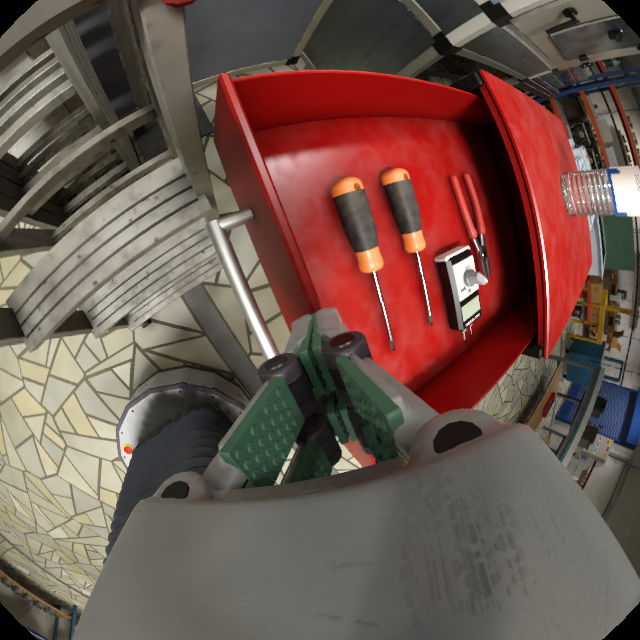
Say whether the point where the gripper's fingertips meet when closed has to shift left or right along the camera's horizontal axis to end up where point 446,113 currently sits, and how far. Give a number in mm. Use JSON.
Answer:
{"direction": "right", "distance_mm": 188}

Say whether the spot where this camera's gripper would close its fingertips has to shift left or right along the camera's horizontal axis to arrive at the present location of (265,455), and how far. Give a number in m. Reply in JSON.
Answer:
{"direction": "left", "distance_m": 0.020}

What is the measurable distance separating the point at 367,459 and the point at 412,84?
38.4cm

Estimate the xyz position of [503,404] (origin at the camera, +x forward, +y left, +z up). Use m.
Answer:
(2.087, -1.896, -0.873)

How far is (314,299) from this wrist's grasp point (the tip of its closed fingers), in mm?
48

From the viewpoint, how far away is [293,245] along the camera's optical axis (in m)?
0.15

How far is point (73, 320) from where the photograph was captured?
345 millimetres

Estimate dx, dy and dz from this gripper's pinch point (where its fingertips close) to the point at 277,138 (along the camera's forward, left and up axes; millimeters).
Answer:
(90, 49, 211)

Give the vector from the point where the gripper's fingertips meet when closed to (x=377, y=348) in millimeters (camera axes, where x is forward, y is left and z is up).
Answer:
(174, -63, -10)

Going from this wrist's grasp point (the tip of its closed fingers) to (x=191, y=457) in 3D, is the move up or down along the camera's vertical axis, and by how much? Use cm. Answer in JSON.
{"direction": "down", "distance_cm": 31.0}

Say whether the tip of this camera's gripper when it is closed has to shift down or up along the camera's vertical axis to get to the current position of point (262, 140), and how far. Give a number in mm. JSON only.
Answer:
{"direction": "up", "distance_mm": 205}

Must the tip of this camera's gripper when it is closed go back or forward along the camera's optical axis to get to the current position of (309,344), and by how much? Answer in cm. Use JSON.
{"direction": "back", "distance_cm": 2.9}

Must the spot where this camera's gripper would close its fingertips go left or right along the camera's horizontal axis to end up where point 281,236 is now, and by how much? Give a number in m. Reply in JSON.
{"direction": "left", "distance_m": 0.028}

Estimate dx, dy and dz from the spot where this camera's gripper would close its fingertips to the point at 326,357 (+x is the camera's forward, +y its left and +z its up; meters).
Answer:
(-0.045, 0.003, 0.011)

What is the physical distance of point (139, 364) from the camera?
870 millimetres

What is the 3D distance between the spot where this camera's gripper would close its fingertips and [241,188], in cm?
15.3

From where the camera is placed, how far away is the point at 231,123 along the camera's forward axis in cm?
12.8

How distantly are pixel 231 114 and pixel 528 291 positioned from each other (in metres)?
0.62

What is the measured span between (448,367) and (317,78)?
396mm

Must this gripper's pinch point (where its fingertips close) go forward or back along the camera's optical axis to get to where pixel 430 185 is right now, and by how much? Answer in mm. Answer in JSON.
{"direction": "forward", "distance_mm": 173}
